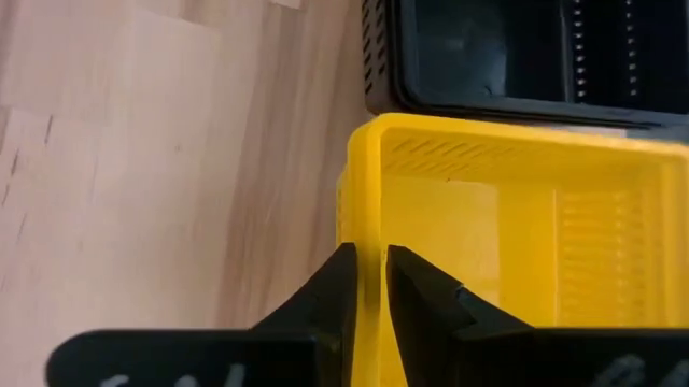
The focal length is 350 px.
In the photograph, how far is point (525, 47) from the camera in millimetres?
257

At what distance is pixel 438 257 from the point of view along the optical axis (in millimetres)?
186

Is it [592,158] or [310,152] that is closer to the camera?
[592,158]

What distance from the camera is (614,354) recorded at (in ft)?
0.110

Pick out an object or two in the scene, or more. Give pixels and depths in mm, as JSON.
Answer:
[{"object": "yellow basket", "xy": [517, 237], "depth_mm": 199}]

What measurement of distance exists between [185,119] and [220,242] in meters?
0.071

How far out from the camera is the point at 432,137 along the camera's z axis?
0.404 ft

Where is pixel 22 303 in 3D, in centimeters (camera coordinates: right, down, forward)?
(-15.2, 5.1, 16.4)

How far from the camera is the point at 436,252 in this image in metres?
0.186

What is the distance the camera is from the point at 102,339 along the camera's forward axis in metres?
0.034

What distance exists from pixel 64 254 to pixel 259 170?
0.105 meters

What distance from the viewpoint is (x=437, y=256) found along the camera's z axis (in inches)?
7.32

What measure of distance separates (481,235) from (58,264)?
0.218m

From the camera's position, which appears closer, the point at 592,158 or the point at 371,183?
the point at 371,183

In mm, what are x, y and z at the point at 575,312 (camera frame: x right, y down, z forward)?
(131, 66, 194)

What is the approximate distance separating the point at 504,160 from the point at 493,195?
4.7 cm

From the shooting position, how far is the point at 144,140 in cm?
18.5

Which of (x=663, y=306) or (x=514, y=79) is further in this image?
(x=514, y=79)
